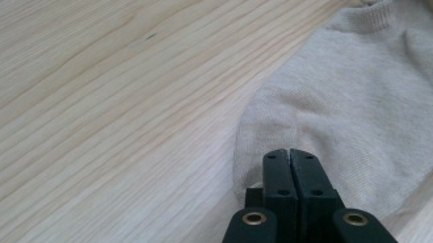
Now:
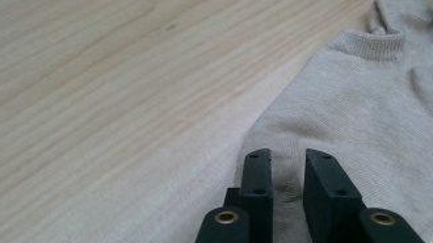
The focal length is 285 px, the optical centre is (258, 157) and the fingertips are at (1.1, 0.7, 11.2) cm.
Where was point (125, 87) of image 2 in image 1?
[105, 100]
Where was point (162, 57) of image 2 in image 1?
[142, 67]
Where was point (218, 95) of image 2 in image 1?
[198, 104]
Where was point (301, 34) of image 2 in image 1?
[283, 38]
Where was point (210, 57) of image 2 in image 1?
[191, 65]
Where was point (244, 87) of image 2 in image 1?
[225, 95]
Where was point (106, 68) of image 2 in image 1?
[86, 81]
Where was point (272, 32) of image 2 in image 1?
[254, 36]
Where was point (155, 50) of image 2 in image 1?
[135, 60]
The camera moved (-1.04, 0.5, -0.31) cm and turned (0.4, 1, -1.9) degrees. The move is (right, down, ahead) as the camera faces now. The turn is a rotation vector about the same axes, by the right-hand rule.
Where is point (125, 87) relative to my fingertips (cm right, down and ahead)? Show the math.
Match in image 1: (105, 100)
Lens distortion: small
Corrected for the turn = (105, 100) rotated by (-0.4, -1, 1.9) degrees = (101, 96)
Disparity in x = 101 - 125 = -24 px
Pixels from centre = 101 - 258 = -157 px
Depth = (focal length · move right - pixels from centre · move ahead) / disparity = (285 · (-1.04) - (-157) · (-0.31)) / (-24) = (-296.4 - 48.67) / (-24) = -345.07 / (-24) = 14.4 cm
Right of the camera = (x - centre x) · depth / focal length = (125 - 258) · 14.4 / 285 = -6.7 cm
Down from the camera = (y - centre y) · depth / focal length = (87 - 157) · 14.4 / 285 = -3.5 cm
Offset = (right, down, depth) - fingertips = (-6.7, -3.5, 14.4) - (1.1, 0.7, 11.2) = (-7.8, -4.2, 3.2) cm
Between the fingers? no
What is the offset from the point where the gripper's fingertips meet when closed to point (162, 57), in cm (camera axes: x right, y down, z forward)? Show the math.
Match in image 1: (142, 67)
Lens distortion: small
Corrected for the turn = (142, 67) rotated by (-0.4, -1, 1.9) degrees = (139, 65)
Disparity in x = 139 - 162 = -23 px
Pixels from centre = 139 - 258 = -119 px
Depth = (focal length · move right - pixels from centre · move ahead) / disparity = (285 · (-1.04) - (-119) · (-0.31)) / (-23) = (-296.4 - 36.89) / (-23) = -333.29 / (-23) = 14.5 cm
Right of the camera = (x - centre x) · depth / focal length = (162 - 258) · 14.5 / 285 = -4.9 cm
Down from the camera = (y - centre y) · depth / focal length = (57 - 157) · 14.5 / 285 = -5.1 cm
Offset = (right, down, depth) - fingertips = (-4.9, -5.1, 14.5) - (1.1, 0.7, 11.2) = (-6.0, -5.8, 3.3) cm
Between the fingers? no
